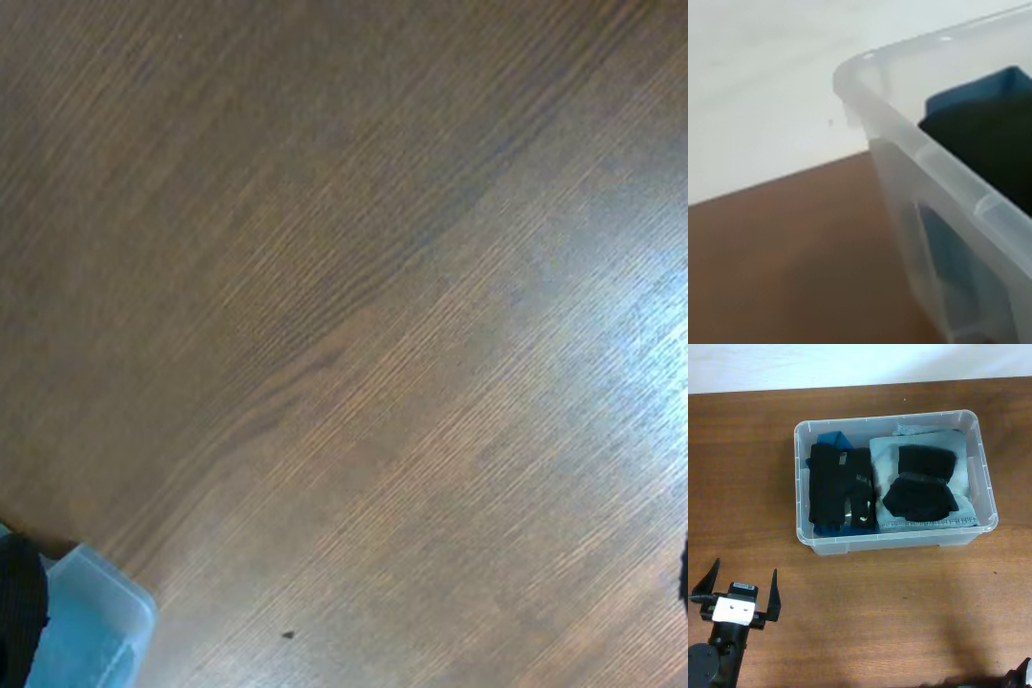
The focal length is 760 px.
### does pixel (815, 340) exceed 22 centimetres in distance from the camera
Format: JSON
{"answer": true}

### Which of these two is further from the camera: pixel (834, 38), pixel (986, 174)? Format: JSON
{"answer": "pixel (834, 38)"}

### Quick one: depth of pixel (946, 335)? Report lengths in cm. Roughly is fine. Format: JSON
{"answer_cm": 40}

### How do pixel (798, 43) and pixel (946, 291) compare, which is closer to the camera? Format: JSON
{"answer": "pixel (946, 291)"}

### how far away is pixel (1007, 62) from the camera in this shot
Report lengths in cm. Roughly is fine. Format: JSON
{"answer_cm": 43}

